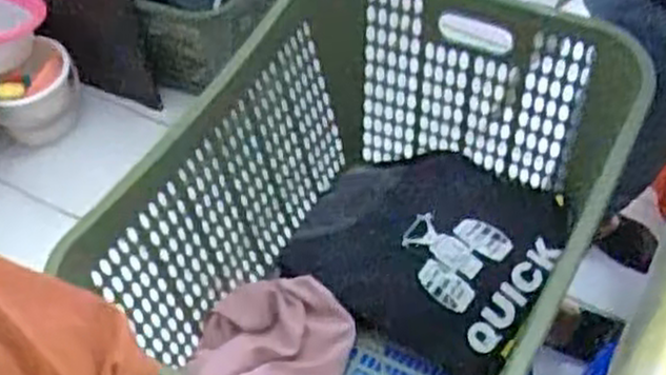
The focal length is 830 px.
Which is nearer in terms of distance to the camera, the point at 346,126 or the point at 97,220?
the point at 97,220

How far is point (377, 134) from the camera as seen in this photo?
45.20 inches

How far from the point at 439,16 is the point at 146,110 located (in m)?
1.207

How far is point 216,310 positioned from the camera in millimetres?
988

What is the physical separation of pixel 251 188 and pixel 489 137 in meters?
0.309

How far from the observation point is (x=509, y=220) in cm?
106.3

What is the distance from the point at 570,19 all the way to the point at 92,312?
0.703m

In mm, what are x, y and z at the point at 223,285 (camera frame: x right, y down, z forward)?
(-133, 120, 1005)

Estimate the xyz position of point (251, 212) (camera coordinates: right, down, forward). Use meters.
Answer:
(-0.101, 0.031, 1.034)

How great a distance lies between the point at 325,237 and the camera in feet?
3.582

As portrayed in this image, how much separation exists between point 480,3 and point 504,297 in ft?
1.110

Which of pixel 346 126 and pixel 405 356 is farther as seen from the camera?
pixel 346 126

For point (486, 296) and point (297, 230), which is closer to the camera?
point (486, 296)

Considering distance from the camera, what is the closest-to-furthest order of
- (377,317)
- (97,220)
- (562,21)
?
1. (97,220)
2. (562,21)
3. (377,317)

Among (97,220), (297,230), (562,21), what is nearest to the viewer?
(97,220)

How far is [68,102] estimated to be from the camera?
70.37 inches

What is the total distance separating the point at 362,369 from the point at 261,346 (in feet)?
0.407

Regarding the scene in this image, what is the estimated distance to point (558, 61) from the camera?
3.108ft

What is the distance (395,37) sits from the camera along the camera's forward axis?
3.440 feet

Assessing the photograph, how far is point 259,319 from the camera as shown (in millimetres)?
998

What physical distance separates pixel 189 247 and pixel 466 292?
12.72 inches

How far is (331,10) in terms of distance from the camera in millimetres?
1060

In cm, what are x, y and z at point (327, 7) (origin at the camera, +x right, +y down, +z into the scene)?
(-0.6, -22.6, 105.8)
